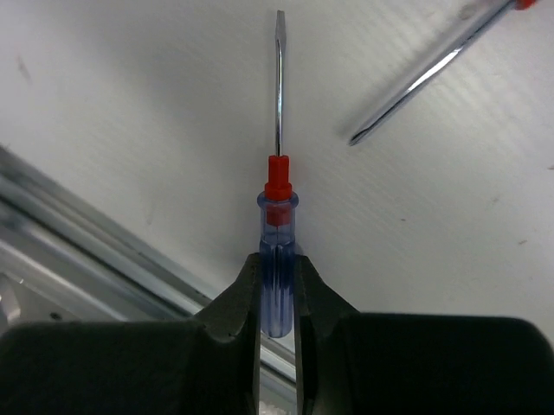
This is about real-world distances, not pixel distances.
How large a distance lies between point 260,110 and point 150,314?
0.11m

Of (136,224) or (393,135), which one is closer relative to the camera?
(393,135)

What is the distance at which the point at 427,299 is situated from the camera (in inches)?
5.96

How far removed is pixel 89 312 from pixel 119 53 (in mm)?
118

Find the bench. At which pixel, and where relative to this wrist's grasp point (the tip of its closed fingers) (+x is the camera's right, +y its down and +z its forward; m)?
(130,104), offset (-0.054, -0.062, -0.024)

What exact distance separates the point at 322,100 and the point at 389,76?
0.02 meters

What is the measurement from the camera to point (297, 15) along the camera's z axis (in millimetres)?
109

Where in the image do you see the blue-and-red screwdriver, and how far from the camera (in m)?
(279, 207), 0.126 m

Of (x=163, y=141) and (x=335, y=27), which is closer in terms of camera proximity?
(x=335, y=27)

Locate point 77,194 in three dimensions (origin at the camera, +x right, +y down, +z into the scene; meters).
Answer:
(-0.086, -0.006, 0.143)

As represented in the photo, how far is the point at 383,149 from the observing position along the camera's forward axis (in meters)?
0.12

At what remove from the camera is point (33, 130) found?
0.433 ft

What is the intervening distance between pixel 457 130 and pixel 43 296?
0.624 ft

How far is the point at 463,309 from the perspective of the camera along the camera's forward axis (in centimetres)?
15.2

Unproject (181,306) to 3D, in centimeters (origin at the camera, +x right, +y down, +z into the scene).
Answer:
(-4.8, 4.7, 16.4)

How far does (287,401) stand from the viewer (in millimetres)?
185

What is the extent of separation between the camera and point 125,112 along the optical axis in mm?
126

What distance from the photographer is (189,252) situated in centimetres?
15.0

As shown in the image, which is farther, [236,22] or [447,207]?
[447,207]
